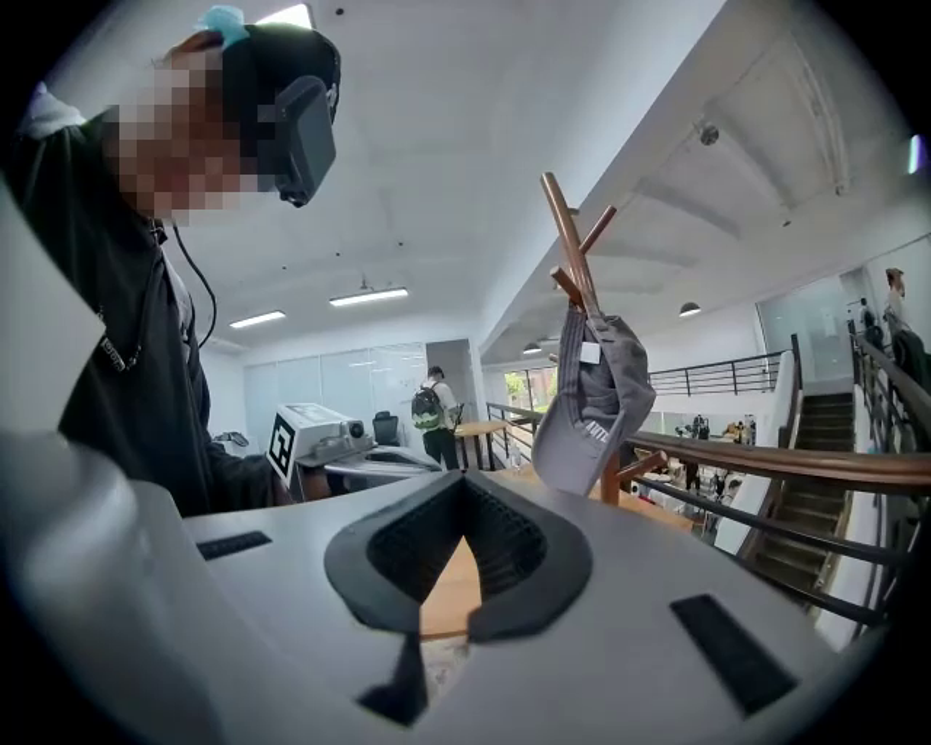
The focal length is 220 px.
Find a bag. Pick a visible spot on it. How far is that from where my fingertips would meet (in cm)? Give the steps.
Where the fingertips would meet: pixel (453, 471), depth ≈ 10.7 cm
Bag: pixel (425, 405), depth ≈ 262.0 cm
Forward = object depth − fingertip depth = 262.0 − 10.7 = 251.3 cm
Right of the fingertips ≈ -49.4 cm
Down from the fingertips ≈ 39.5 cm
Total distance = √(forward² + right² + down²) = √(251.3² + (-49.4)² + 39.5²) = 259.1 cm
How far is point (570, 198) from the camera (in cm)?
115.4
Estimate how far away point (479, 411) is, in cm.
439.7
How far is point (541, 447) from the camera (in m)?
0.344
